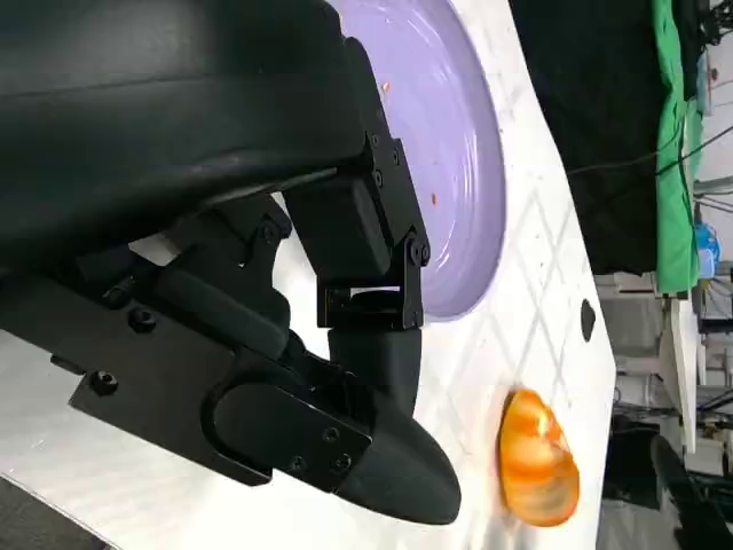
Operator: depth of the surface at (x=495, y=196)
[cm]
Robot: It's about 32.0 centimeters away.
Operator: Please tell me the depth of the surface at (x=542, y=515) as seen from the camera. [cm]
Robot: 34.6 centimeters or so.
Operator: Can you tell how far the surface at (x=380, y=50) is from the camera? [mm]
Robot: Around 253 millimeters.
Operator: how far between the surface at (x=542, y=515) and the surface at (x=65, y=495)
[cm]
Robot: Looks like 33.2 centimeters.
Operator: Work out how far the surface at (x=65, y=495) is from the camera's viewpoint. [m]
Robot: 0.131 meters or so.
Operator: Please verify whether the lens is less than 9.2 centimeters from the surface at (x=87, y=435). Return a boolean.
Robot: false
